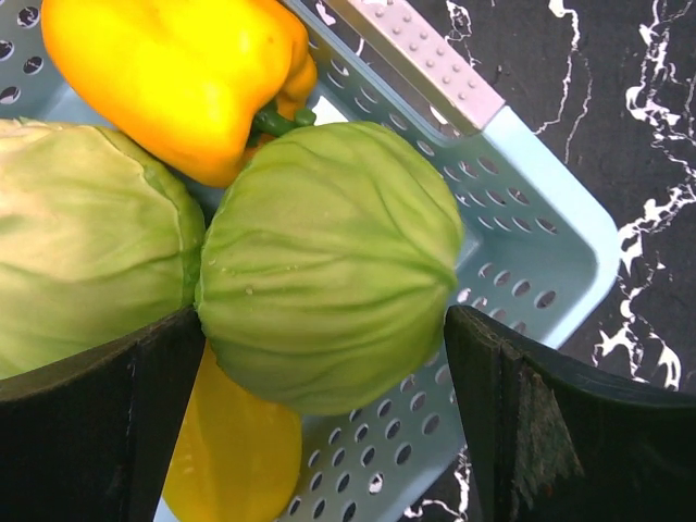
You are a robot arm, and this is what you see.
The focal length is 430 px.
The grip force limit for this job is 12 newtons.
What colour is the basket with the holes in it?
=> The basket is a light blue-grey.
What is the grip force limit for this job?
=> The grip force limit is 12 newtons.
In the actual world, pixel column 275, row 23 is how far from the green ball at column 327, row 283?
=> around 8 cm
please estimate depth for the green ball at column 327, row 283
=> around 11 cm
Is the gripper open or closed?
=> Open, with its jaws apart.
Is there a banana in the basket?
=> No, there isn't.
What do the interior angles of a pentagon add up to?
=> 540 degrees.
